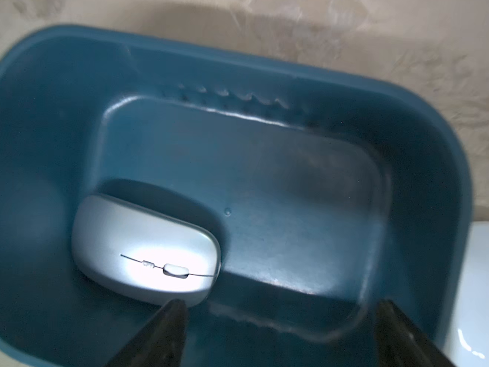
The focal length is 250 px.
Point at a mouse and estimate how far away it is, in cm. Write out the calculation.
Pixel: (152, 257)
Endpoints: (72, 229), (215, 279)
Apparent size = √((215 − 72)² + (279 − 229)²) = 151 px
True size ≈ 10.6 cm
Depth = focal length × true size / apparent size = 250 × 10.6 / 151 = 17.5 cm
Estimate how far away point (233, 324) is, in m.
0.175
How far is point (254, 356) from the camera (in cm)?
15.7
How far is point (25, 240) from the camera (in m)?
0.155
